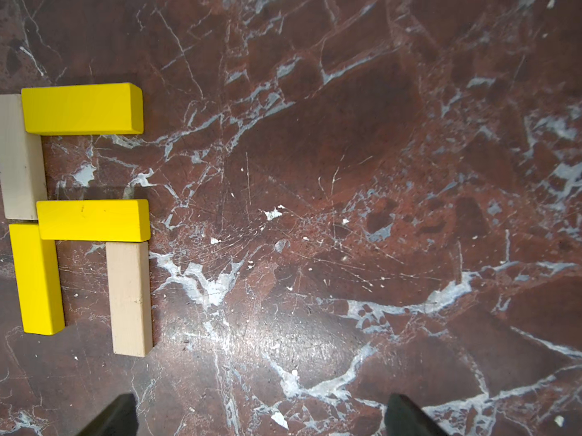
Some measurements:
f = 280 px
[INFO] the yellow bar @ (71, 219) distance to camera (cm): 22.1
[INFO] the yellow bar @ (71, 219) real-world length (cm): 9.3
